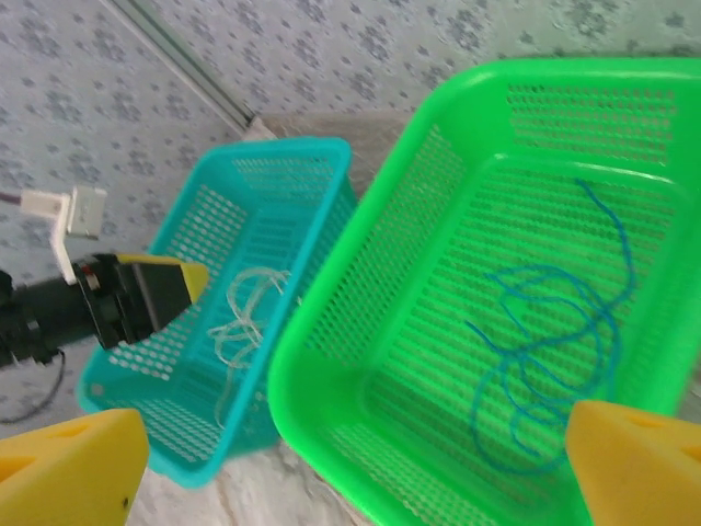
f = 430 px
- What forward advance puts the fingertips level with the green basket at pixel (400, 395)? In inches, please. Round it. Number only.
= 9
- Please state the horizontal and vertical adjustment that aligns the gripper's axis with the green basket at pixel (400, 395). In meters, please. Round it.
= 0.04 right, 0.21 down
